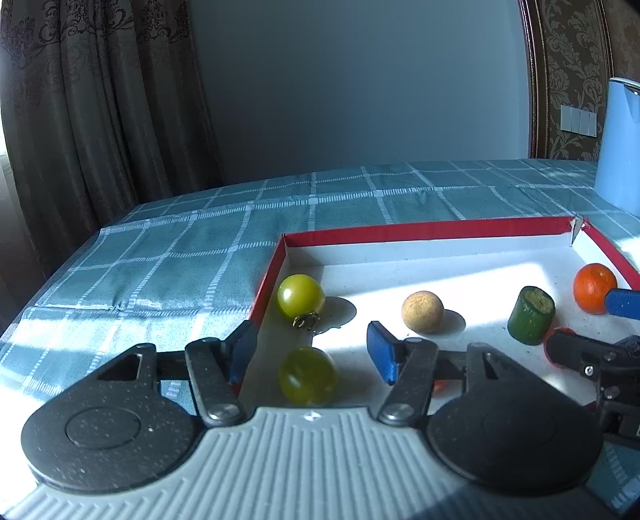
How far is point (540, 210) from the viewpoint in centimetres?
31.7

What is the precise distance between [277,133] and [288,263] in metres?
0.971

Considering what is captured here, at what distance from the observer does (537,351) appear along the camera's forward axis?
154mm

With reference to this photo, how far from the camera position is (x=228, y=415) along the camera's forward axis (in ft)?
0.197

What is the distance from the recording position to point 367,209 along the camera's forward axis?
380 millimetres

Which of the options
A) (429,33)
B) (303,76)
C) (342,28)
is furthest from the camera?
(303,76)

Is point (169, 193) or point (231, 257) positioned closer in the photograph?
point (231, 257)

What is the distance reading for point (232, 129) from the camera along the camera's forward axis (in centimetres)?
113.5

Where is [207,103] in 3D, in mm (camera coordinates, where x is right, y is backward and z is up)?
(-445, -1094, 635)

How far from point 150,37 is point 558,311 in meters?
1.285

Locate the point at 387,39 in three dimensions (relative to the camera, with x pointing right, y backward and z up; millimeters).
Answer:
(261, -811, 740)

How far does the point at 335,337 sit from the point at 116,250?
372mm

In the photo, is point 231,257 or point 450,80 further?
point 450,80

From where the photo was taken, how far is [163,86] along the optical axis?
877 millimetres

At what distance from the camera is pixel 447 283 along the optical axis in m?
0.229

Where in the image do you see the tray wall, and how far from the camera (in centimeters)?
(262, 296), 20.4 centimeters

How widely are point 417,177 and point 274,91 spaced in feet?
2.637

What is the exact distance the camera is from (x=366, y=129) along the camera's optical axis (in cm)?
101.5
